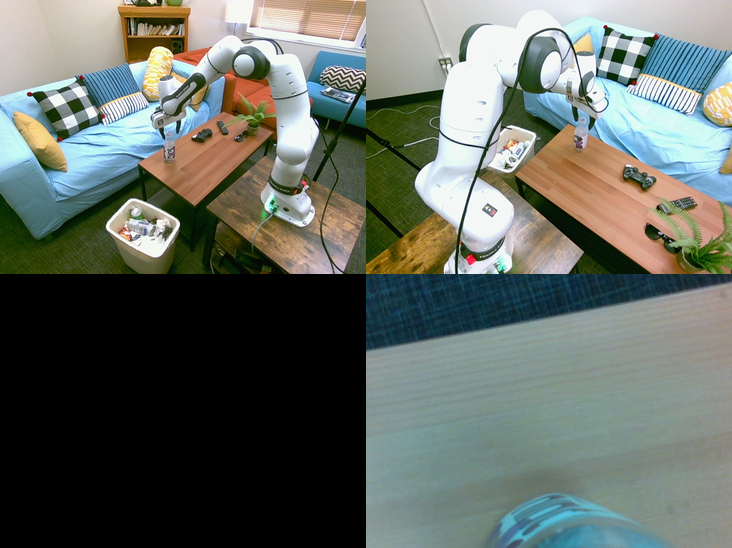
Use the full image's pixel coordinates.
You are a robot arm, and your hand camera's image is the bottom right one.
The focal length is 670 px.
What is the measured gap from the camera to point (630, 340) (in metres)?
0.32

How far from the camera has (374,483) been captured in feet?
1.00

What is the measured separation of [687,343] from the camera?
0.32m

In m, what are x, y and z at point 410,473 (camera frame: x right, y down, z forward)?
(-0.064, 0.029, 0.306)

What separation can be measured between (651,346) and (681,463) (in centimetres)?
5.7

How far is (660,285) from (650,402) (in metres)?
0.55

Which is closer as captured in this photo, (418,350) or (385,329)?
(418,350)

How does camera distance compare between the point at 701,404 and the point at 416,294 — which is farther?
the point at 416,294

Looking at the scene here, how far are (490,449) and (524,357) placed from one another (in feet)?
0.15

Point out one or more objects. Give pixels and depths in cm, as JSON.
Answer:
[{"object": "table", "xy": [490, 440], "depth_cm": 31.1}]

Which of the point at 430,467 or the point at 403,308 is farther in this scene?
the point at 403,308

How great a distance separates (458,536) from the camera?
307 millimetres

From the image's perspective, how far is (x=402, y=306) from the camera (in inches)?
31.14

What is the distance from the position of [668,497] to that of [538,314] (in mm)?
526

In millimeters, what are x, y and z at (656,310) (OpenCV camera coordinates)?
(51, -48, 323)

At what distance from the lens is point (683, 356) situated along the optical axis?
32.4 cm

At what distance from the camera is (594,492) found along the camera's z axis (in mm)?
315

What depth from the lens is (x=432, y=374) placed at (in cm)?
31.0
